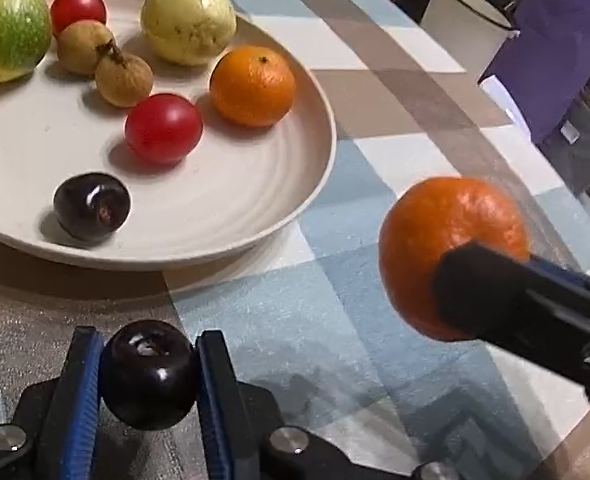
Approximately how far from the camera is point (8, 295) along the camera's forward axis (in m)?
0.146

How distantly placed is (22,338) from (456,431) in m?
0.167

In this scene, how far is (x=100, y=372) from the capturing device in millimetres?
107

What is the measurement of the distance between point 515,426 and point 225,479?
0.171 m

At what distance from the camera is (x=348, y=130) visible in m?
0.277

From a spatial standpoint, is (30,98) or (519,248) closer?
(519,248)

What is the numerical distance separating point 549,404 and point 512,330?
0.150 m

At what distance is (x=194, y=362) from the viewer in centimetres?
11.4

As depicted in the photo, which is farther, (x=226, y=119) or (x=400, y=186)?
(x=400, y=186)

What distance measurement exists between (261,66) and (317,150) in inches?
1.81

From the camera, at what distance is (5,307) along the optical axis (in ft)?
0.471

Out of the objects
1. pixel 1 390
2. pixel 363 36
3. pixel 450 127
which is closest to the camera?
pixel 1 390

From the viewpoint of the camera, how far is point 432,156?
29.4cm

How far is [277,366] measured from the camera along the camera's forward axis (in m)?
0.173

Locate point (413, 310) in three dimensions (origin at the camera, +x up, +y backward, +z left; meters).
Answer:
(-0.017, -0.118, -0.029)

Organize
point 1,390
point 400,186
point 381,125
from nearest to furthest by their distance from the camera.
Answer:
1. point 1,390
2. point 400,186
3. point 381,125

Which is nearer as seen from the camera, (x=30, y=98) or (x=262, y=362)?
(x=262, y=362)

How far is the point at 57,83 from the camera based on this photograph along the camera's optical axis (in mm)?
210

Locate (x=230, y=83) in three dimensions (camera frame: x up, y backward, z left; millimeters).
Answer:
(70, -217, 27)

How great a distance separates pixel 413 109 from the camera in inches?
12.68

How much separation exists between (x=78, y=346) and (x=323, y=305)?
0.360 feet

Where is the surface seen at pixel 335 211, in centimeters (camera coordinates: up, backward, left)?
(1.3, -23.2, -1.9)

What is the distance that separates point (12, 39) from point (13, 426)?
17.1 cm
